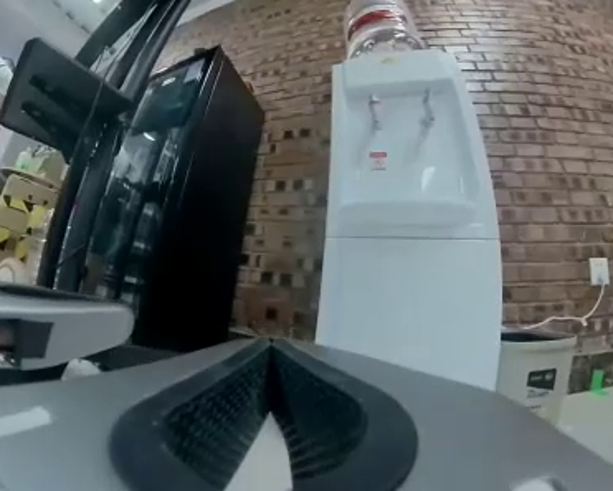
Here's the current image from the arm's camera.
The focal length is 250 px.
The dispenser near [410, 242] is how far from the camera?
(A) 0.834 metres (B) 3.568 metres (C) 0.403 metres (D) 1.725 metres
(C)

How far does the spot at pixel [299, 233] lie from the point of view of this shot?
(A) 1.330 metres (B) 0.883 metres (C) 2.003 metres (D) 0.587 metres
(B)

For this image, determine the depth of the spot at pixel [418, 61].
(A) 2.240 metres (B) 0.455 metres (C) 0.774 metres (D) 1.317 metres
(B)

Checking: how far is the spot at pixel [341, 104] from my camera right now?
(A) 0.500 metres (B) 0.251 metres (C) 0.995 metres (D) 1.982 metres
(A)

Give me the range from the camera to the spot at pixel [329, 217].
(A) 0.963 metres (B) 0.453 metres
(B)

How far is the spot at pixel [361, 280] from where the picture was taken?
(A) 0.415 metres (B) 0.088 metres (C) 0.191 metres
(A)

